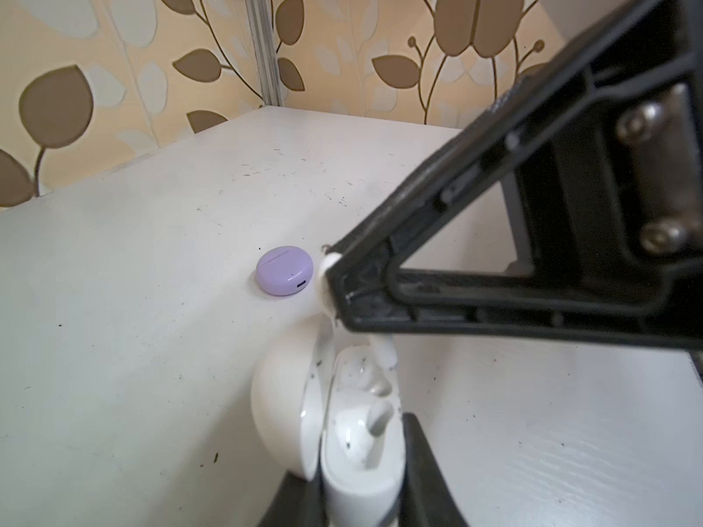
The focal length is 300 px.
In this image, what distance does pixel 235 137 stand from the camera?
0.564 metres

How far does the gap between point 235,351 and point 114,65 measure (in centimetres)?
51.6

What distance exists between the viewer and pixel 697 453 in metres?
0.154

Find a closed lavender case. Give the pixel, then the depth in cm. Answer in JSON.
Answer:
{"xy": [284, 271], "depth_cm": 25.2}

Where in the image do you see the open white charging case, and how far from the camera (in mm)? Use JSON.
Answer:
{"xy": [354, 447], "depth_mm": 70}

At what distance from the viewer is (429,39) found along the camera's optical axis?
0.568 metres

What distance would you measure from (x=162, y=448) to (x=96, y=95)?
1.714 ft

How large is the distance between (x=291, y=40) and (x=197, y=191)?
49.7 cm

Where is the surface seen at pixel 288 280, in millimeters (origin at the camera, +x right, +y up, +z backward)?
(-52, -14, -248)

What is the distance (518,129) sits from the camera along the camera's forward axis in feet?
0.196

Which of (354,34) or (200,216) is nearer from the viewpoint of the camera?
(200,216)

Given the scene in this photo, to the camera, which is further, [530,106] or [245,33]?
[245,33]

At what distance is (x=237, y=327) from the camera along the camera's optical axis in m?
0.234

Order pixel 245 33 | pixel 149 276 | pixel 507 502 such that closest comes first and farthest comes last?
pixel 507 502
pixel 149 276
pixel 245 33

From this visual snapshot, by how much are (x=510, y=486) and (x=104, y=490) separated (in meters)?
0.211

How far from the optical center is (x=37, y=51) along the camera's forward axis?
1.309 ft

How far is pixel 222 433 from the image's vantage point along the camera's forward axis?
17.7 centimetres

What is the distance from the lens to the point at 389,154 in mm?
480

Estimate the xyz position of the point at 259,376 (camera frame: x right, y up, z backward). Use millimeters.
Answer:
(-24, -27, -77)
